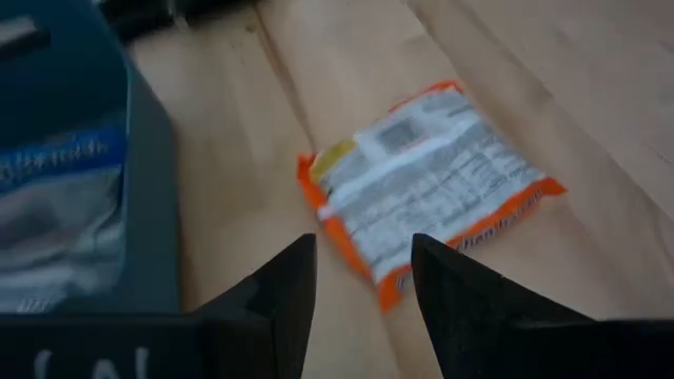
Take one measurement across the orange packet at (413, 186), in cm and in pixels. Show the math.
True span ≈ 12.4 cm
Opposite edges: (332, 241), (495, 131)
Span in the image = √((495 − 332)² + (241 − 131)²) = 197 px
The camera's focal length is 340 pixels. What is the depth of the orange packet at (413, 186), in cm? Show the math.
Distance = focal length × true span / span in the image = 340 × 12.4 / 197 = 21.4 cm
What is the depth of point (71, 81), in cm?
28.4
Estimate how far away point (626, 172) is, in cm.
22.0
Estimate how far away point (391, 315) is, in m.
0.207
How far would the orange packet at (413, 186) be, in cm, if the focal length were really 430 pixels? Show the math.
Distance = focal length × true span / span in the image = 430 × 12.4 / 197 = 27.1 cm
